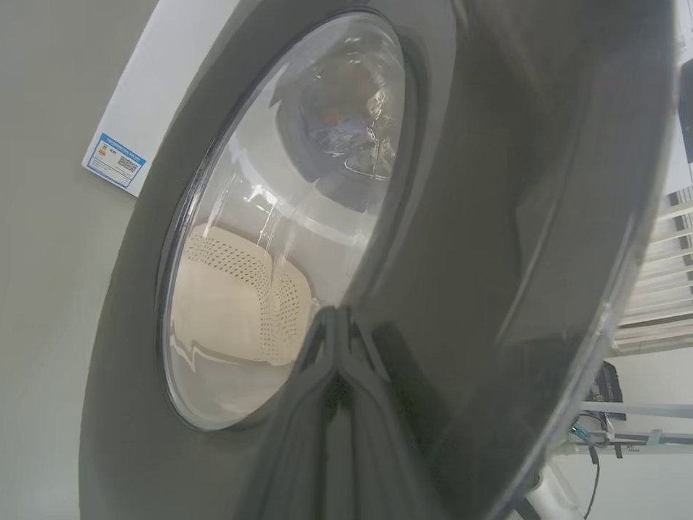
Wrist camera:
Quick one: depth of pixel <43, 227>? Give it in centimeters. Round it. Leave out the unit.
52
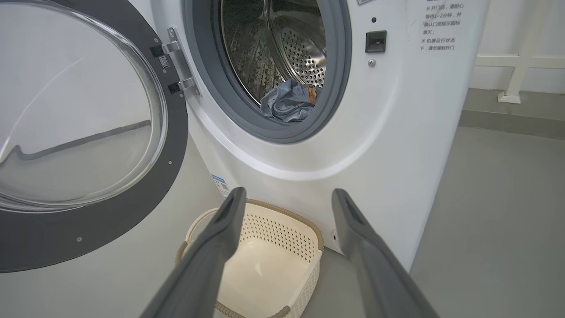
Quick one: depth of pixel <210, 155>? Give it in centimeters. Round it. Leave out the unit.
59
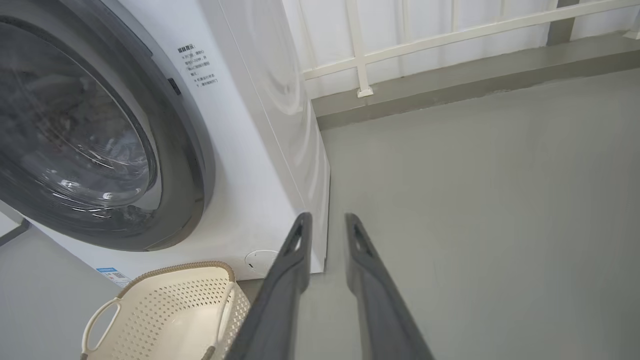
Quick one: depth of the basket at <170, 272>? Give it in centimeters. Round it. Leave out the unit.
50
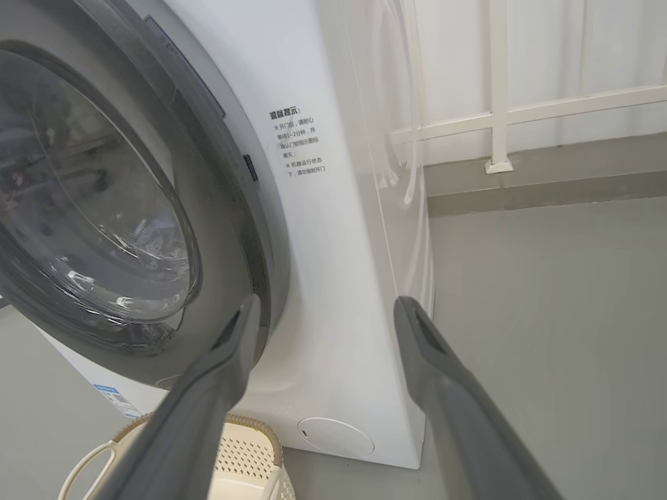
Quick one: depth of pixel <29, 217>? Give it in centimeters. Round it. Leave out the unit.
39
